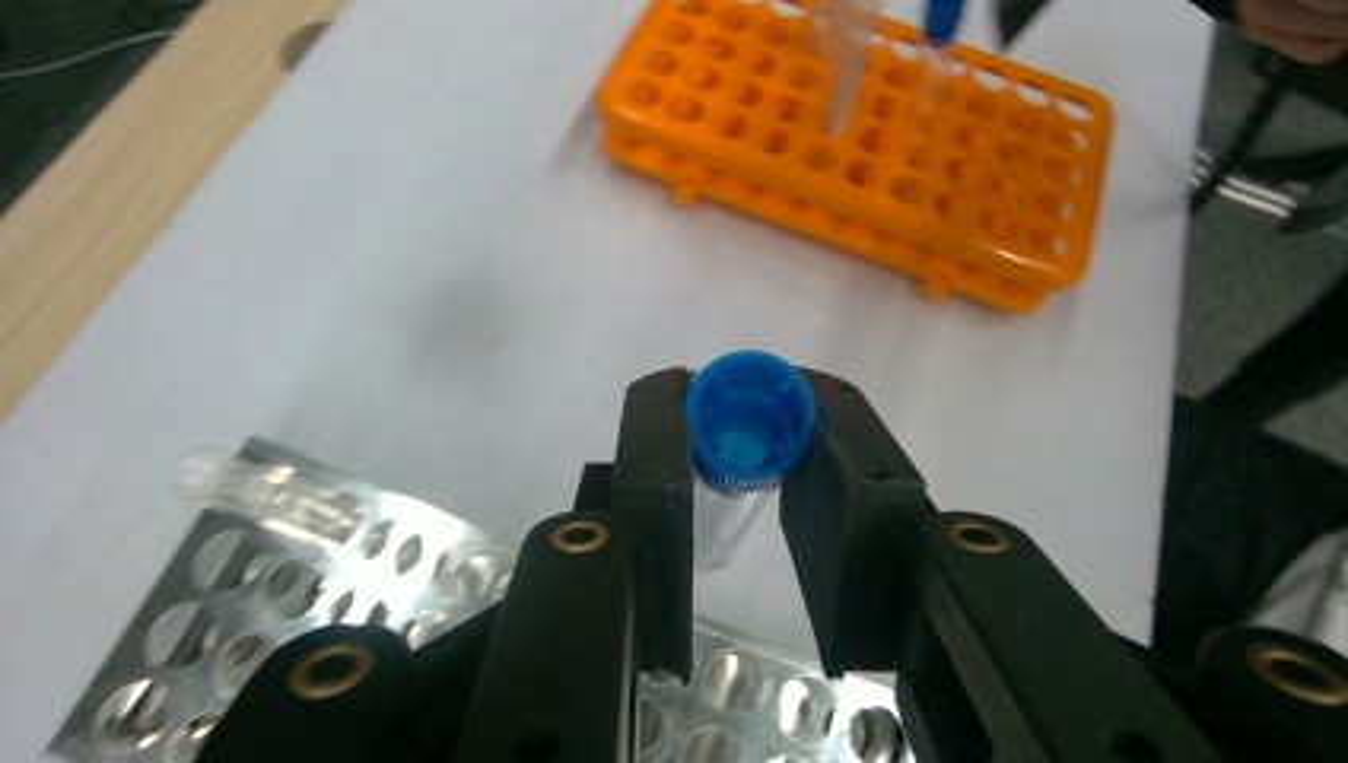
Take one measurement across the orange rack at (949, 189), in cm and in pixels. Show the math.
True span ≈ 23.9 cm
Edge pixels: (620, 55), (1091, 221)
Span in the image = √((1091 - 620)² + (221 - 55)²) = 499 px
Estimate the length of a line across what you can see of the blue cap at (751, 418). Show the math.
True span ≈ 1.9 cm
Edge pixels: (739, 355), (766, 489)
Span in the image = √((766 - 739)² + (489 - 355)²) = 137 px
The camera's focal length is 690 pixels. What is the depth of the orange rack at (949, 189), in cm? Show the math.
Distance = focal length × true span / span in the image = 690 × 23.9 / 499 = 33.0 cm
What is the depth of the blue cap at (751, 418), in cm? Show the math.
Distance = focal length × true span / span in the image = 690 × 1.9 / 137 = 9.6 cm
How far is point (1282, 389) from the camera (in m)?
0.53
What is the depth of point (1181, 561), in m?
0.42
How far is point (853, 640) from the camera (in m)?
0.08
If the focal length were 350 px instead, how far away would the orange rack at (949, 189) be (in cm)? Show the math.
Distance = focal length × true span / span in the image = 350 × 23.9 / 499 = 16.8 cm
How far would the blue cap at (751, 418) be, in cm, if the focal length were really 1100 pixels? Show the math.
Distance = focal length × true span / span in the image = 1100 × 1.9 / 137 = 15.3 cm
